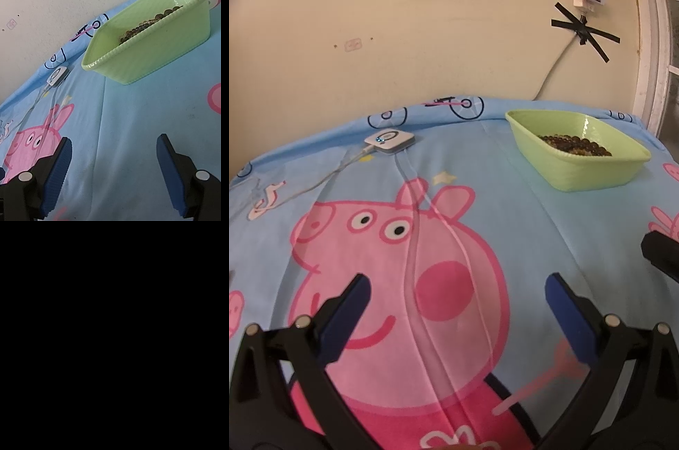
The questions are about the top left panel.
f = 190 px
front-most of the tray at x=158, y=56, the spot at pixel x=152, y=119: spot at pixel x=152, y=119
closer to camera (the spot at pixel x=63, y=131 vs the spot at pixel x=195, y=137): spot at pixel x=195, y=137
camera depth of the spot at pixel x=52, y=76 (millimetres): 476
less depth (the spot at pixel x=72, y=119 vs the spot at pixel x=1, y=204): spot at pixel x=1, y=204
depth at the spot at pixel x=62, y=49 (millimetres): 478
